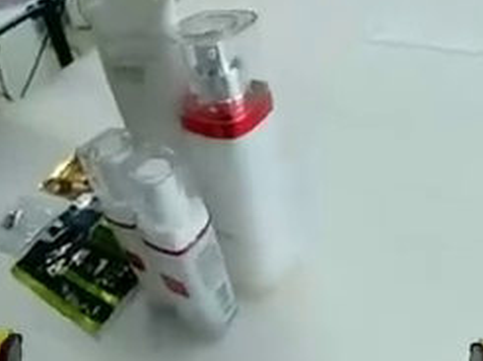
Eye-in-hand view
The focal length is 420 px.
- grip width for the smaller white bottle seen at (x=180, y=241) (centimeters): 3.5
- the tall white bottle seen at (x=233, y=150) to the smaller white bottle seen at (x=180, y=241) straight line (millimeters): 47
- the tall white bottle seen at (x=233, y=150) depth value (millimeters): 187
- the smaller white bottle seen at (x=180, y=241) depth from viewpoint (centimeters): 18.2
